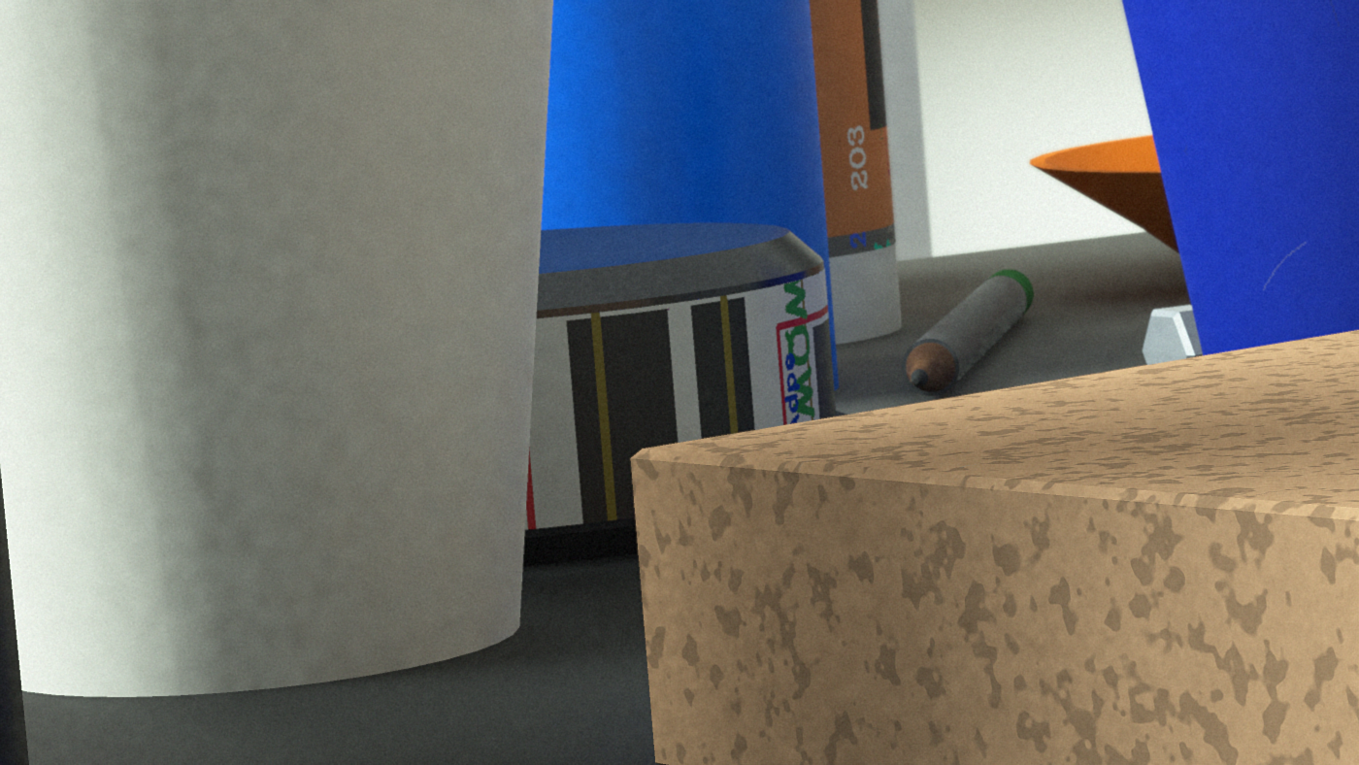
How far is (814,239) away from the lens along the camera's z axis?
2.348 ft

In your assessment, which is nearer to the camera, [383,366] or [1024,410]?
[1024,410]

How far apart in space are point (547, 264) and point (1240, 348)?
3.99 inches

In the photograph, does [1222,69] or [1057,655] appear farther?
[1222,69]

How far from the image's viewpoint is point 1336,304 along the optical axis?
0.60m

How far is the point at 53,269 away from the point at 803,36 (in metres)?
0.26

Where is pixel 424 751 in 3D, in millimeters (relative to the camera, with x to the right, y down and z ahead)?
(-24, 35, 438)

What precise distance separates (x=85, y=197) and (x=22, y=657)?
0.05m

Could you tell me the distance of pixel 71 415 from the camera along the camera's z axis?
1.566 ft

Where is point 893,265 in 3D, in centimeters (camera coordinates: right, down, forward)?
(3.8, -2.1, 81.2)

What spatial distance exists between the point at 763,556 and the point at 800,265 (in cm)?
17.8

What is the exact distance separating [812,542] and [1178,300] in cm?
44.3

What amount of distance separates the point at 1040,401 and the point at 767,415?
14.1 cm

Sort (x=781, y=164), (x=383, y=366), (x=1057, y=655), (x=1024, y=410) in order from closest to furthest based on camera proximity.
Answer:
1. (x=1057, y=655)
2. (x=1024, y=410)
3. (x=383, y=366)
4. (x=781, y=164)

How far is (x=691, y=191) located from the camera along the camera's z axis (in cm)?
69.6

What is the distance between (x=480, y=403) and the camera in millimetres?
490

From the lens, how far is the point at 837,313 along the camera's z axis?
2.611ft

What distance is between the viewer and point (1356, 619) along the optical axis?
343mm

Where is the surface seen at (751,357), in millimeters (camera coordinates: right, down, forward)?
(9, -3, 565)

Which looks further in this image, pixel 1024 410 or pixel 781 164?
pixel 781 164

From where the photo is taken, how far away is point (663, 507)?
1.354 ft

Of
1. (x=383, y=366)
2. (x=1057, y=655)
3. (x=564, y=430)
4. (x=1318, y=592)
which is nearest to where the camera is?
(x=1318, y=592)

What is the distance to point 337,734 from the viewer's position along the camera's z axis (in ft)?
1.48
